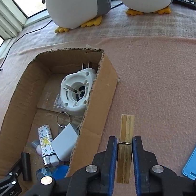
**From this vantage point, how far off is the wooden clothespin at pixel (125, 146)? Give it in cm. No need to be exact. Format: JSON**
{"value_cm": 11}

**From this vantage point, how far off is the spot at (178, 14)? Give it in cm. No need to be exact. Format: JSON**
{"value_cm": 25}

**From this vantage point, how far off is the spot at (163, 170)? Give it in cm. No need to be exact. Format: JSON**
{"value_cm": 7}

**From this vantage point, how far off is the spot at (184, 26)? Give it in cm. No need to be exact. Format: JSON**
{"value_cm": 23}

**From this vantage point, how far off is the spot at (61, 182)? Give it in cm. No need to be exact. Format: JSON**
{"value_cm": 7}

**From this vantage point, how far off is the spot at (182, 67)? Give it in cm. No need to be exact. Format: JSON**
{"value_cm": 20}

